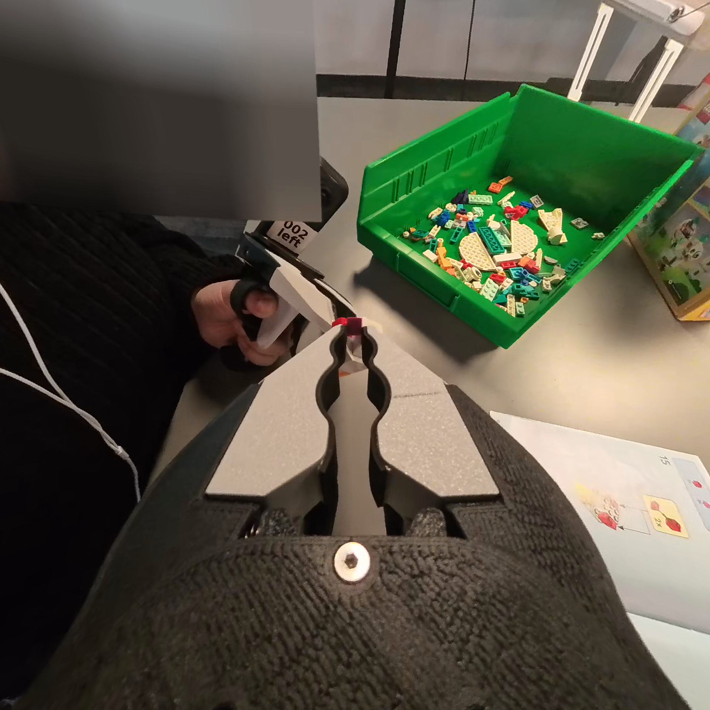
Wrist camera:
- distance from camera to the surface at (679, 635) (metres): 0.192
- lens-to-surface at (235, 397) distance (metres): 0.279
- 3D dist the surface at (73, 477) to the surface at (563, 237) (metres): 0.527
- which farther the surface at (430, 238) or the surface at (73, 477): surface at (430, 238)
- depth at the surface at (614, 330) (metres): 0.316
- proximity winner the surface at (563, 237) vs the surface at (640, 580): surface at (640, 580)
